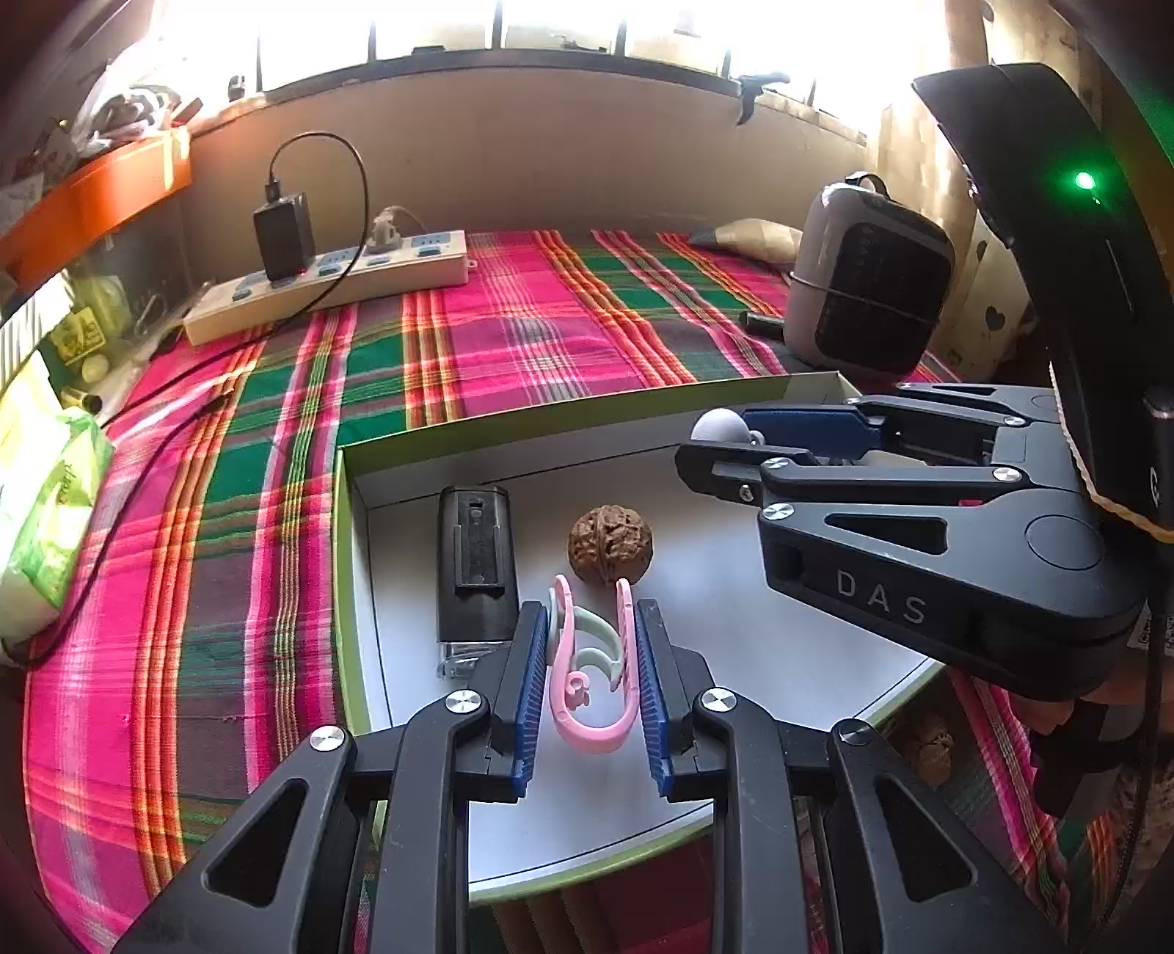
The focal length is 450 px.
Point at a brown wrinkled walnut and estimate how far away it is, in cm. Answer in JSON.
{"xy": [609, 544], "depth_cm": 14.1}
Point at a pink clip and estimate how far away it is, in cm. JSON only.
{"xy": [569, 687], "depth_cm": 10.4}
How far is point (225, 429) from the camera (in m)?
0.193
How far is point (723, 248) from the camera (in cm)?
42.1
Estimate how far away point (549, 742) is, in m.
0.120
